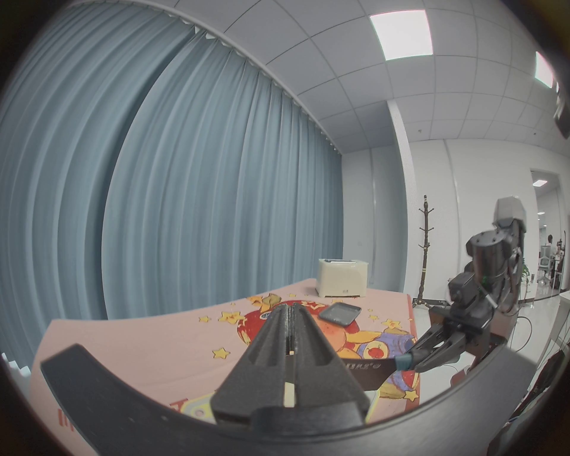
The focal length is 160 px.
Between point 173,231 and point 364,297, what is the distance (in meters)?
1.06

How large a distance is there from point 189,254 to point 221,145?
78.5 cm

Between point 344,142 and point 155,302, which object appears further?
point 344,142

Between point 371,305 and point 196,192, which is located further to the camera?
point 196,192

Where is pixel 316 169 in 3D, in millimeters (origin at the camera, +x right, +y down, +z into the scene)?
(448, -809, 2104)

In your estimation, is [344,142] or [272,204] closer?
[272,204]

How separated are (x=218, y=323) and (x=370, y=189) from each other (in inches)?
119.47

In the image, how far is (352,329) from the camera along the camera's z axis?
37.2 centimetres

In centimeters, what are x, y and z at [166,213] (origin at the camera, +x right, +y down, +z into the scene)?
(-68.5, -7.8, 76.3)

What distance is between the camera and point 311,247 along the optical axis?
1.96 metres

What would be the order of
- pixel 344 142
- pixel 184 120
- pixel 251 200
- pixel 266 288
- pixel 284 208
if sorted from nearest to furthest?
pixel 184 120, pixel 251 200, pixel 266 288, pixel 284 208, pixel 344 142

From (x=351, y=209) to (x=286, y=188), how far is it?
178.1 centimetres

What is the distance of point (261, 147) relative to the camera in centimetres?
131.0

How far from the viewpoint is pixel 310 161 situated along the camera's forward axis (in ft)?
6.55

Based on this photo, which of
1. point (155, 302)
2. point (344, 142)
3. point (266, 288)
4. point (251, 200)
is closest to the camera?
point (155, 302)

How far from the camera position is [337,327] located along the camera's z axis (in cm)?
38.9

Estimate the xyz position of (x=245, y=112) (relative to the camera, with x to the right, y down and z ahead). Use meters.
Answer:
(-0.342, -1.017, 1.160)

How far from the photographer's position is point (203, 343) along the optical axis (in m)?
0.28

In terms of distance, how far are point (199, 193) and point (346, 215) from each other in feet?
8.66

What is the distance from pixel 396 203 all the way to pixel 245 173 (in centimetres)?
249.9

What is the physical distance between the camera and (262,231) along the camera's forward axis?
1338 millimetres

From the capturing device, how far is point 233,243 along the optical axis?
1079mm

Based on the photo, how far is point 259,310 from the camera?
1.598ft
